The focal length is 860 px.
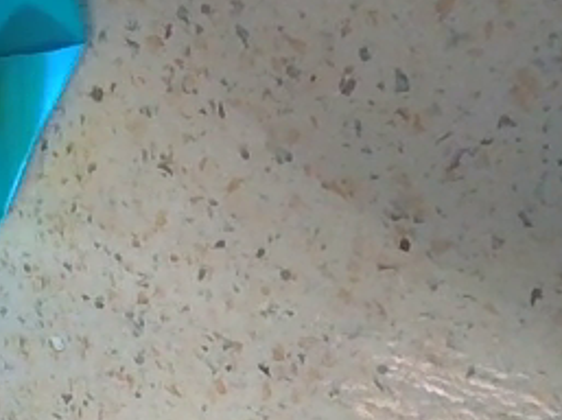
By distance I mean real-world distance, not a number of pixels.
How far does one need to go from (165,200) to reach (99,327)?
0.128 feet

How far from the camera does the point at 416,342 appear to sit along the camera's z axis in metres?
0.14

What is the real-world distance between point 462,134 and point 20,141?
0.10 metres

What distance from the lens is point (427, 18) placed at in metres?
0.13

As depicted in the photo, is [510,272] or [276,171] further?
[276,171]

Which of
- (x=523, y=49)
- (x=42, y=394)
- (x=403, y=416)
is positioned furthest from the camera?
(x=42, y=394)

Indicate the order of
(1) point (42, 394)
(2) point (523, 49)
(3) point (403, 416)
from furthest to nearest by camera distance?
(1) point (42, 394) > (3) point (403, 416) > (2) point (523, 49)

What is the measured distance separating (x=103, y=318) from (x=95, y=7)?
6.8 centimetres

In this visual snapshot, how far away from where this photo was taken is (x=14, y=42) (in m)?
0.18

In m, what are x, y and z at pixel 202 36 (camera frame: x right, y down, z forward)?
(-0.015, -0.032, 0.158)

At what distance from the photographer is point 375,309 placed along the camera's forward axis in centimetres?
14.4

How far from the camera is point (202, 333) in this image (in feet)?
0.56

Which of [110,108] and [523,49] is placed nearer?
[523,49]

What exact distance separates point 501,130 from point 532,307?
2.6cm

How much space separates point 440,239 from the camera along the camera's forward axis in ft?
0.44

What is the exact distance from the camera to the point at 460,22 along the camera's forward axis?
126 mm

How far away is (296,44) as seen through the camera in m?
0.14

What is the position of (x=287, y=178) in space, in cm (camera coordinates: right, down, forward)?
(0.1, -0.6, 15.1)

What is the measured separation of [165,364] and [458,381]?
68 millimetres

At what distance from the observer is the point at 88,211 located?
7.36 inches

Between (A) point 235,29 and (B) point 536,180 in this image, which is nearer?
(B) point 536,180

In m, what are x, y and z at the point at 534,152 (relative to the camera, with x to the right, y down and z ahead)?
(0.036, -0.008, 0.123)
